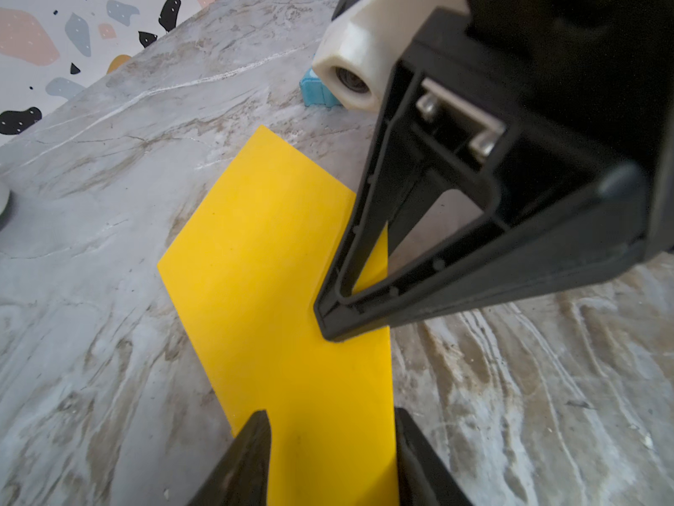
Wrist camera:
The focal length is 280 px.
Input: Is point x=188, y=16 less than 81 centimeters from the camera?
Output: Yes.
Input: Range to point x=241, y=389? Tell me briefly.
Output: About 10.7 centimeters from the camera.
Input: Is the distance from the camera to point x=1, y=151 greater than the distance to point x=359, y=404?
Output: Yes.
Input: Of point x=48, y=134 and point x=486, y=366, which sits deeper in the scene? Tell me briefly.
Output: I'd go with point x=48, y=134.
